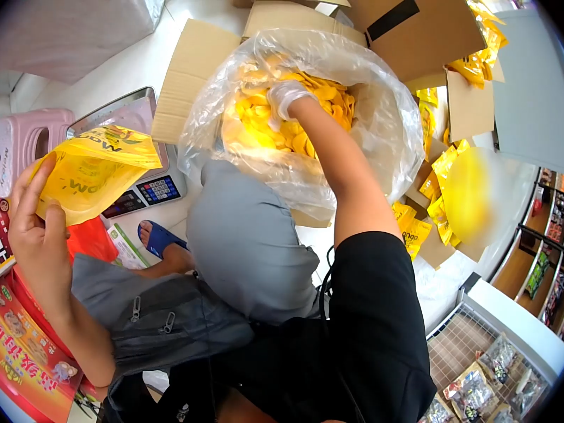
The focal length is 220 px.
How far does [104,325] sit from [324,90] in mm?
723

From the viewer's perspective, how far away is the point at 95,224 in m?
0.480

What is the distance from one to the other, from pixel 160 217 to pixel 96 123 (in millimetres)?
358

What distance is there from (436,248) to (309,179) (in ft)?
2.328

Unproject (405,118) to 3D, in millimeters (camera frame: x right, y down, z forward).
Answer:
(210, -154, 298)

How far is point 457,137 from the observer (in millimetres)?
335

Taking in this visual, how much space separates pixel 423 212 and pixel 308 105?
1.981 ft

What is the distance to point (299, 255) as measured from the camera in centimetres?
30.4

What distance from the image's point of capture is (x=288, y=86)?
0.426 m

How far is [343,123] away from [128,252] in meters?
0.791

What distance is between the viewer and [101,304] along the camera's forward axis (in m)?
0.241

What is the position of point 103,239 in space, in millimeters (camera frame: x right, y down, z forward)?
(-551, 91, 502)

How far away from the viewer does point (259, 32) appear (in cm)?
32.2

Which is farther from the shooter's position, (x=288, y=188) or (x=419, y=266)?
(x=419, y=266)

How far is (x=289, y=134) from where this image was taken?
0.524 m

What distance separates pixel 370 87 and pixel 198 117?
1.412 ft

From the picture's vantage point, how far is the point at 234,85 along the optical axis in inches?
13.92

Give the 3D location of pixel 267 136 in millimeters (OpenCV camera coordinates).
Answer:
(-35, -185, 516)

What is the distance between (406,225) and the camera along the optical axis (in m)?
0.750
